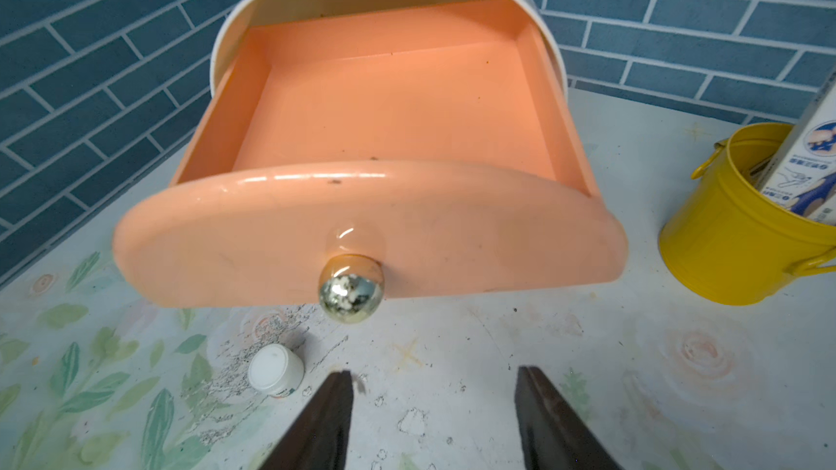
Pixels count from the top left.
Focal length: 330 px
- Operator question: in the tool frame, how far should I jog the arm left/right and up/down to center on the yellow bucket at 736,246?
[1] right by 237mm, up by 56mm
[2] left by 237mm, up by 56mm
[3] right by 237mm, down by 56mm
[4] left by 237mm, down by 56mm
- 3
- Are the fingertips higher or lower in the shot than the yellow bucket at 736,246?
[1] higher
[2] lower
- 2
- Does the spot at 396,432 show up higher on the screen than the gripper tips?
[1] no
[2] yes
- 1
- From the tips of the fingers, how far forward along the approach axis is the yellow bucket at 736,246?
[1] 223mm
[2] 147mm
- 2
